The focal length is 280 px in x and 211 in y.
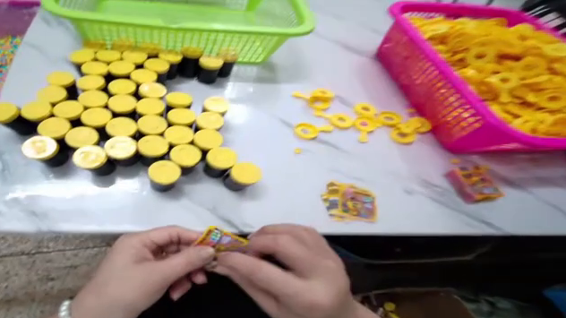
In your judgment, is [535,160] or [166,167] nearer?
[166,167]

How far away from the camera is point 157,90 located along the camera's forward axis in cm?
29.8

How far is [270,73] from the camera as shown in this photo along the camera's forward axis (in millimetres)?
451

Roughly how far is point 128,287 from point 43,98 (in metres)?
0.260

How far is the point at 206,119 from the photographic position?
11.86 inches

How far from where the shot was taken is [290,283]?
20.8cm

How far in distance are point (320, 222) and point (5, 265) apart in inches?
39.44

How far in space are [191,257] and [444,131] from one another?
417mm

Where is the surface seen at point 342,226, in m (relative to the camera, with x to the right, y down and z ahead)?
(0.056, 0.097, 0.346)

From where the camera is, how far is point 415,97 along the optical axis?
20.06 inches

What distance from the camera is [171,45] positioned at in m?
0.360

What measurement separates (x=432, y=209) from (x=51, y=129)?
0.451 metres

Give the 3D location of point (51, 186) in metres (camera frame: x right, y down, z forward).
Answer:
(-0.237, 0.039, 0.231)

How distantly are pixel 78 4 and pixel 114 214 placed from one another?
0.478 meters

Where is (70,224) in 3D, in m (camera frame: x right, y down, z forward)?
(-0.205, 0.087, 0.223)

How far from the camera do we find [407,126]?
47.6cm

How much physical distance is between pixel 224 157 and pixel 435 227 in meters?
0.273

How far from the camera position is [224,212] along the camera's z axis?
29.5 cm

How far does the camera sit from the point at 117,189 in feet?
0.855
